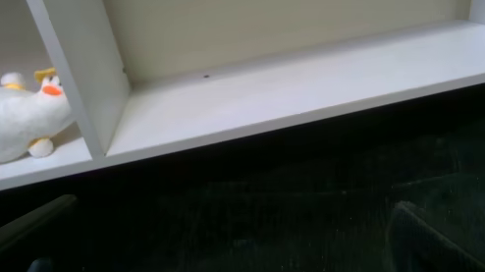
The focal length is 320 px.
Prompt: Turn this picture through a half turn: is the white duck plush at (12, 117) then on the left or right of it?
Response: Right

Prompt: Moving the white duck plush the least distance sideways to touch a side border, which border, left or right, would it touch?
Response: Left

